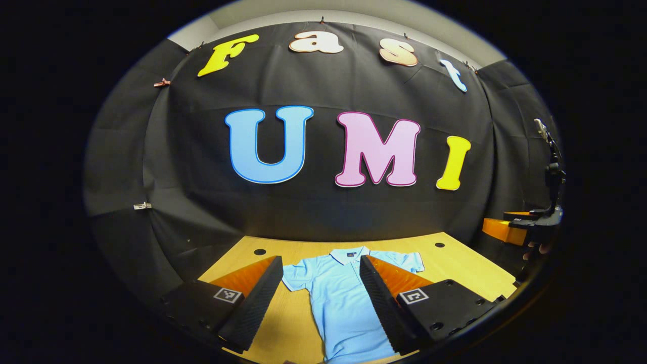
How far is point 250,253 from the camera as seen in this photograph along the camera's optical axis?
0.572 m

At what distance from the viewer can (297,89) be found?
0.510 m

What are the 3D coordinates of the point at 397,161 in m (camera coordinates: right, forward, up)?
(0.273, 0.592, 0.107)

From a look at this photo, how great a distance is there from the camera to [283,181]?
1.887 ft

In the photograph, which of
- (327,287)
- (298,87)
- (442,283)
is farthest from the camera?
(298,87)

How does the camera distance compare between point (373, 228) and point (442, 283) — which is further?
point (373, 228)

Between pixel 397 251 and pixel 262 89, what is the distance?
94.1 cm

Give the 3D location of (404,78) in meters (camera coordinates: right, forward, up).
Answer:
(0.346, 0.510, 0.541)

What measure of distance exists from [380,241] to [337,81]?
2.686 feet

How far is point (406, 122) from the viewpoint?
0.563 metres

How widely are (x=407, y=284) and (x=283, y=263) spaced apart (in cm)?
56.0

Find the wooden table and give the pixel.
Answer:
[465, 273]

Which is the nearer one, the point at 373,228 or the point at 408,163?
the point at 408,163

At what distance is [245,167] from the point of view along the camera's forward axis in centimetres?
54.7

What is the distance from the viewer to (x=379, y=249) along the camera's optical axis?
63.6 centimetres

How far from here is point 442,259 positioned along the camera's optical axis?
1.579 ft

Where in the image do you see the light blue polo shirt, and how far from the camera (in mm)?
(338, 299), 346 mm

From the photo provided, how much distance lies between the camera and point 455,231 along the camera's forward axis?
688mm

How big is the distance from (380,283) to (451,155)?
78.7 centimetres
